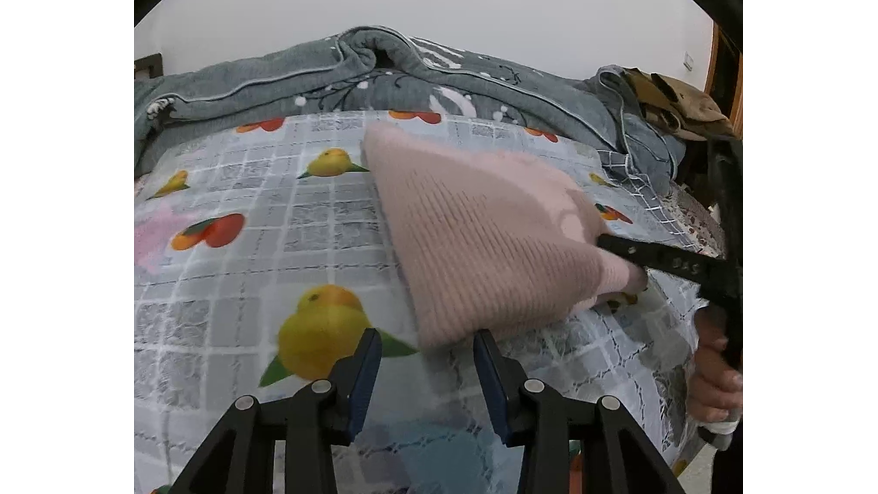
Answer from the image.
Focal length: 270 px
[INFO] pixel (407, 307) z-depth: 0.16 meters.
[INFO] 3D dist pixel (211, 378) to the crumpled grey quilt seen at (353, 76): 0.48 meters.
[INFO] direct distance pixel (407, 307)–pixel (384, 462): 0.09 meters.
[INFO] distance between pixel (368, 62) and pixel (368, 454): 0.53 meters.
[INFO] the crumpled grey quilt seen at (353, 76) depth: 0.38 meters.
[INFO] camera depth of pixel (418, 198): 0.17 meters.
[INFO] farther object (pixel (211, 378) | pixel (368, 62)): Pixel (368, 62).
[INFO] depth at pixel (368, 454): 0.09 meters.
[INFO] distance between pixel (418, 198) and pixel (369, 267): 0.06 meters.
